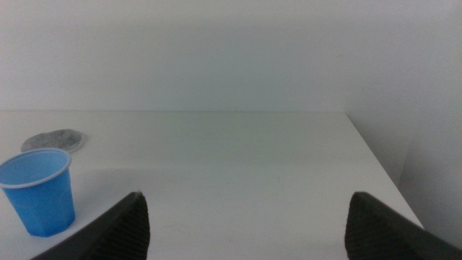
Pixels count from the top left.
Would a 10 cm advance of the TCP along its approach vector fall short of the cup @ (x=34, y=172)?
Yes
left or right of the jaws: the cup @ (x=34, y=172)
left
